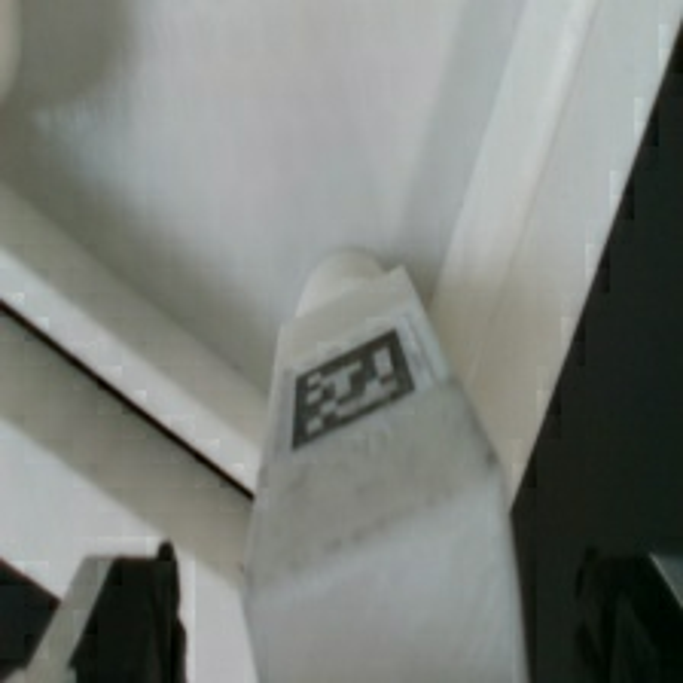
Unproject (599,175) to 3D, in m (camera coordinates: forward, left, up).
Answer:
(0.119, -0.062, 0.022)

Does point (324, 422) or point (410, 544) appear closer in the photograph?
point (410, 544)

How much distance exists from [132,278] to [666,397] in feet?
0.562

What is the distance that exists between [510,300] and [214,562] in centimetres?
8.6

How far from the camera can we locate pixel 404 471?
0.062 meters

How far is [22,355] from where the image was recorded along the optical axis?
12.9cm

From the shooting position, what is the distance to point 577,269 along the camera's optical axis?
0.402 feet

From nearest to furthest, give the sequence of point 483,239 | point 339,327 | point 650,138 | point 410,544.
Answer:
point 410,544 < point 339,327 < point 483,239 < point 650,138

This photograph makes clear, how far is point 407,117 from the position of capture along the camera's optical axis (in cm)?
14.0

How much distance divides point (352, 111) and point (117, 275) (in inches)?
2.85

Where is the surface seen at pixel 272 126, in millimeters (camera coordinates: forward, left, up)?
(137, 21, 34)

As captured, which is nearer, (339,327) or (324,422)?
(324,422)

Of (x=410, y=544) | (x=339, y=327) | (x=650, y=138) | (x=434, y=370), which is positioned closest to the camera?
(x=410, y=544)

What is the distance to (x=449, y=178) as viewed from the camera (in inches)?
5.64

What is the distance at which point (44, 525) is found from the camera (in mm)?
122

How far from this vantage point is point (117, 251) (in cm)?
13.8

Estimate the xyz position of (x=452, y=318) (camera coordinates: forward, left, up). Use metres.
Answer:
(0.132, -0.029, 0.003)

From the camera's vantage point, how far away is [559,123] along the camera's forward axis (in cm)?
11.7

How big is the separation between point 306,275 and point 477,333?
0.051 metres

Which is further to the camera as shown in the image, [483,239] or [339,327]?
[483,239]

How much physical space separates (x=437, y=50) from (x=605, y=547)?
112 millimetres

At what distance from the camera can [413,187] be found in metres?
0.143

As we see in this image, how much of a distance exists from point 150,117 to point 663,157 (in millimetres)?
153
